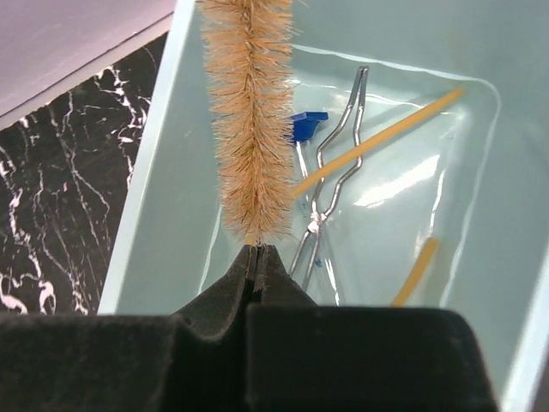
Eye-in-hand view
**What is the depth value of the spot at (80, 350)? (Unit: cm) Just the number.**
3.2

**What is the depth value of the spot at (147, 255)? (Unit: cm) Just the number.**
21.7

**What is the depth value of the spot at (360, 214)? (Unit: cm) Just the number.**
31.1

